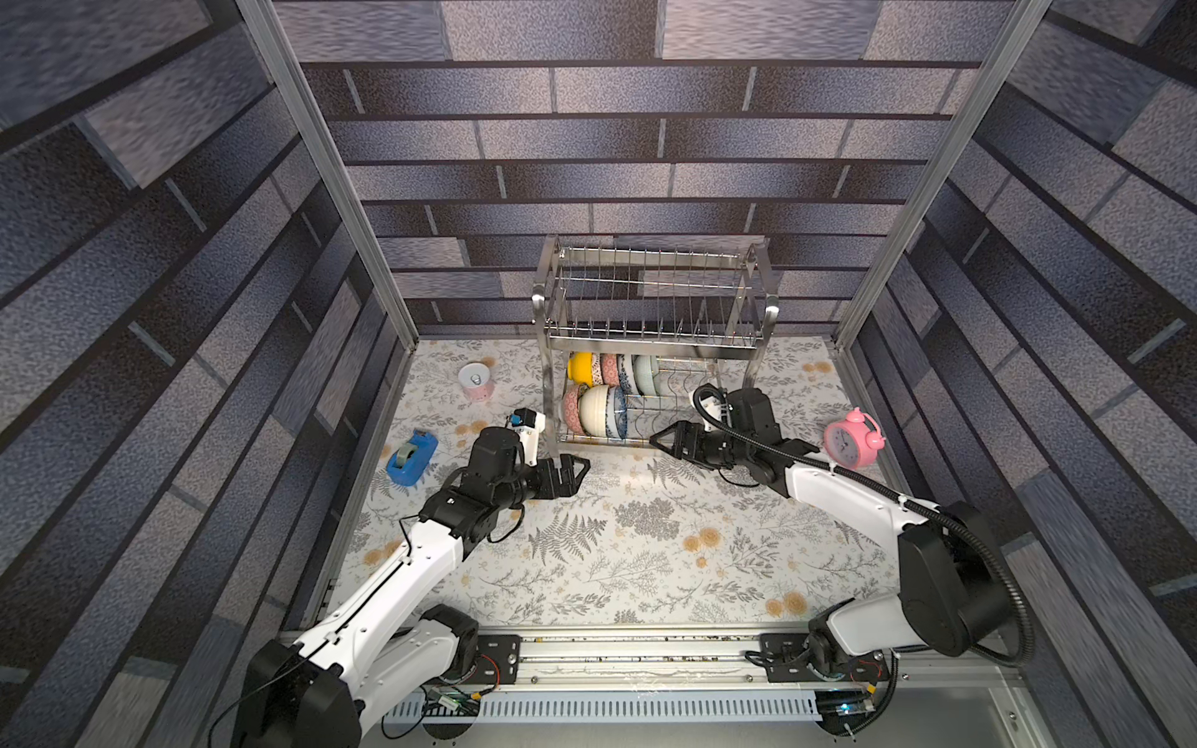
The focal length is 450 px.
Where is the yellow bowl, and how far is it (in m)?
(580, 365), 1.024 m
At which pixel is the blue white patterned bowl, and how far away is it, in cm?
(630, 369), 99.9 cm
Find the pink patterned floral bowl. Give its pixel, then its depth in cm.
(571, 398), 94.3 cm
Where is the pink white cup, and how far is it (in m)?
(474, 377), 1.077 m
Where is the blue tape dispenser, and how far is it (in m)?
(414, 457), 0.961 m
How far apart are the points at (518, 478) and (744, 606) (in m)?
0.477
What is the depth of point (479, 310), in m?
1.208
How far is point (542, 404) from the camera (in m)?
0.894
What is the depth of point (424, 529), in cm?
55.0
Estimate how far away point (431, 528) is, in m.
0.553
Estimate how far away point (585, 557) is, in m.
0.867
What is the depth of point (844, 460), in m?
0.978
